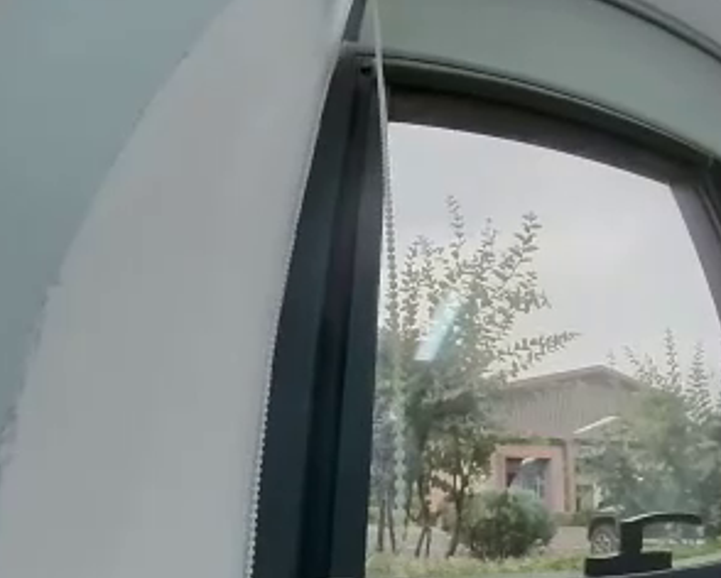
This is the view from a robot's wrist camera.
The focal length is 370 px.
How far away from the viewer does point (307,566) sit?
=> Roughly 23.5 centimeters from the viewpoint.
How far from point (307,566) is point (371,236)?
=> Around 33.9 centimeters, point to point.
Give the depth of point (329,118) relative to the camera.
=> 47.3 centimeters or so.
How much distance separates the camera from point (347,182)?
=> Estimated at 44.8 centimeters.
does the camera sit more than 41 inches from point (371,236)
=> nope
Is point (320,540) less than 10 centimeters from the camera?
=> nope
